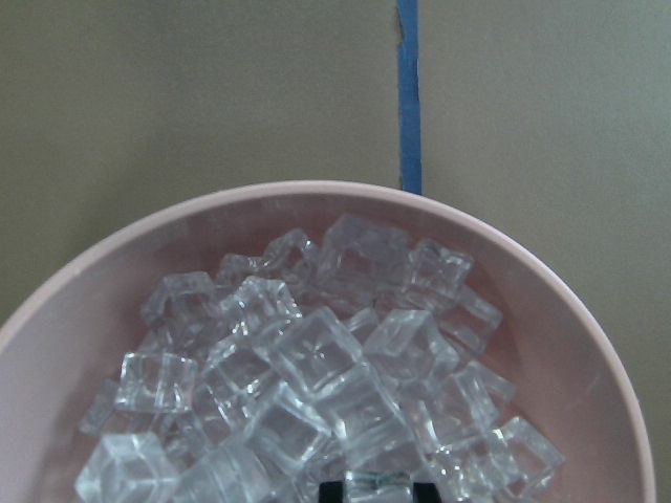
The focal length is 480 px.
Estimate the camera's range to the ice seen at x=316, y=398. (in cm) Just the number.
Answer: 16.5
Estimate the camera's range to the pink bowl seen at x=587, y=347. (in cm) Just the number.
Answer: 14.2
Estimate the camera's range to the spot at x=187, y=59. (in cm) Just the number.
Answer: 21.6
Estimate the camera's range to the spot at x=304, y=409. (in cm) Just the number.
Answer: 16.5
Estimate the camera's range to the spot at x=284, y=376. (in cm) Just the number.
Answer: 16.5
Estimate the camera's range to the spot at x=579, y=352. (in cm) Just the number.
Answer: 14.7
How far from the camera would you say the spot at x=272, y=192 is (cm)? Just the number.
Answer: 12.4
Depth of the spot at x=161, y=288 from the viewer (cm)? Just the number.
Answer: 17.2
